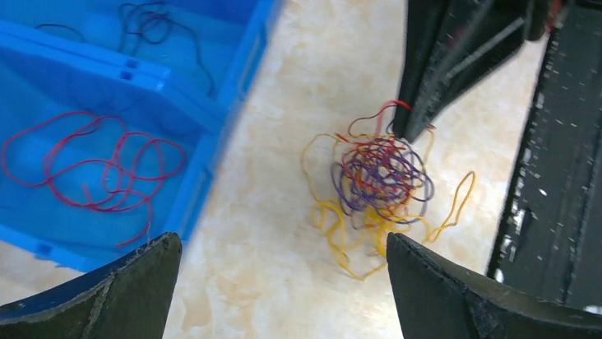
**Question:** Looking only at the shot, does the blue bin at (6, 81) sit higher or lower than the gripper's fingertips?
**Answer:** higher

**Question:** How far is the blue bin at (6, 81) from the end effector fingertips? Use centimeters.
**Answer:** 36.4

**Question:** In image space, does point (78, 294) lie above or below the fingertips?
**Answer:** below

